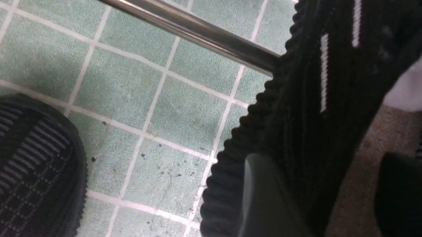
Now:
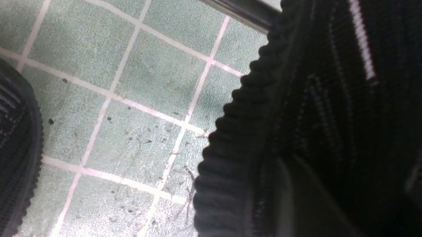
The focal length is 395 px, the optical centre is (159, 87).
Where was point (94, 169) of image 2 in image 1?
[131, 201]
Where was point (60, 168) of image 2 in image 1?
[102, 200]
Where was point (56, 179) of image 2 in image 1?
[98, 211]
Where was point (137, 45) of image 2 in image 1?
[165, 89]
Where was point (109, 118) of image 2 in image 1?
[143, 154]
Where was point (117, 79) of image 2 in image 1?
[148, 120]
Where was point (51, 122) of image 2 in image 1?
[94, 160]
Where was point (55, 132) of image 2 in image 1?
[97, 169]
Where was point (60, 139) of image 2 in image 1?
[101, 174]
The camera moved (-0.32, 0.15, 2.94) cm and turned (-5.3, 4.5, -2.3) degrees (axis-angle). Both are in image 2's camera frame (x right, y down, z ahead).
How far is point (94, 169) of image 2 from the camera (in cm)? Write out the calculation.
In image 1: (131, 201)
Lens distortion: small
Corrected for the turn = (131, 201) rotated by (5.3, -4.5, 2.3) degrees = (97, 161)
Shift in y = 161 - 169 = -8 px, too small to triangulate
Depth ≈ 20.8 cm
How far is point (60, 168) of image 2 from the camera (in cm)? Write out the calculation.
In image 1: (102, 200)
Lens distortion: small
Corrected for the turn = (102, 200) rotated by (5.3, -4.5, 2.3) degrees = (68, 160)
Shift in x = 68 - 60 = 8 px, too small to triangulate
Depth ≈ 20.2 cm
